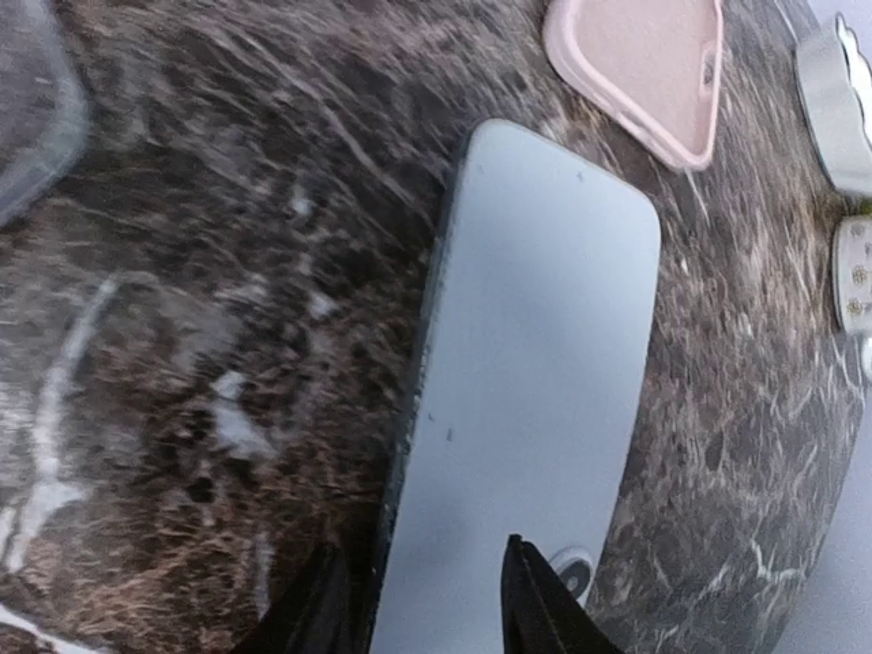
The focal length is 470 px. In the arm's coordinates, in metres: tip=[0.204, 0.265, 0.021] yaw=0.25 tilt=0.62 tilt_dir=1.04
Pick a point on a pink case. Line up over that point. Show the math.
Pink case: pixel (646, 57)
Going straight down, the gripper lands at: (416, 556)
Offset right in the image ≈ 0.086 m
Offset up in the image ≈ 0.142 m
Image right, in the arm's axes = (cos(yaw), sin(yaw)) = (cos(0.25), sin(0.25)) = (0.969, 0.247)
Image up, in the arm's axes = (-sin(yaw), cos(yaw)) = (-0.247, 0.969)
Move = offset right × image right + offset up × image up = 0.086 × (0.969, 0.247) + 0.142 × (-0.247, 0.969) = (0.048, 0.159) m
Target = tip + move = (0.204, 0.265) + (0.048, 0.159) = (0.252, 0.424) m
Distance to move = √(0.048² + 0.159²) = 0.166 m
Lined up before the move (within 0.02 m)? 0.166 ≥ 0.02, so no
